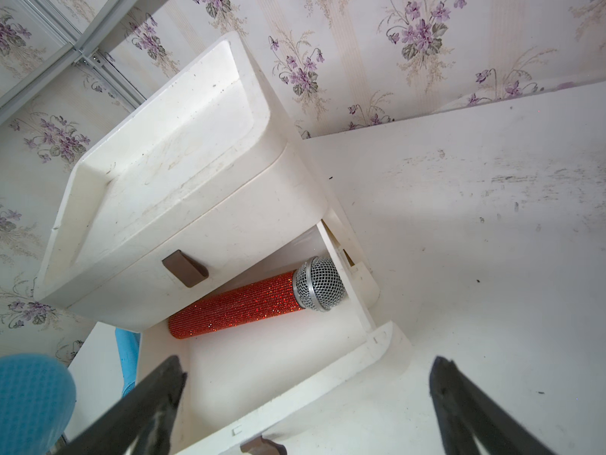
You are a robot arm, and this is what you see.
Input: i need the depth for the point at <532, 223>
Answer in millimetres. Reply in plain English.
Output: Along the camera's viewing axis, the point at <532, 223> is 298 millimetres out.
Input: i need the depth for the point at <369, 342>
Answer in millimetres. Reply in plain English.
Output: Along the camera's viewing axis, the point at <369, 342> is 175 millimetres out.
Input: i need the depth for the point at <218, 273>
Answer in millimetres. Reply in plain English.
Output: Along the camera's viewing axis, the point at <218, 273> is 252 millimetres out.
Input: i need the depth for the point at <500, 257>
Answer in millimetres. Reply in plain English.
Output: Along the camera's viewing axis, the point at <500, 257> is 296 millimetres out.
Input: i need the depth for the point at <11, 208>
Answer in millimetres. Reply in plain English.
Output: Along the camera's viewing axis, the point at <11, 208> is 581 millimetres out.
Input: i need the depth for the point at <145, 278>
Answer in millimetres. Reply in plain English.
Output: Along the camera's viewing axis, the point at <145, 278> is 234 millimetres out.
